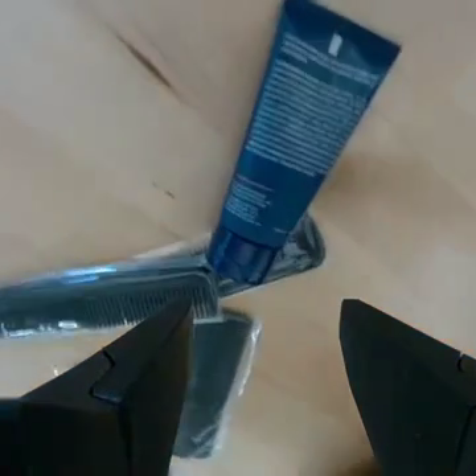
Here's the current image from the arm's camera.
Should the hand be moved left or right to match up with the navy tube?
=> right
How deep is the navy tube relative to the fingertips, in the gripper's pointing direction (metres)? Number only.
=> 0.066
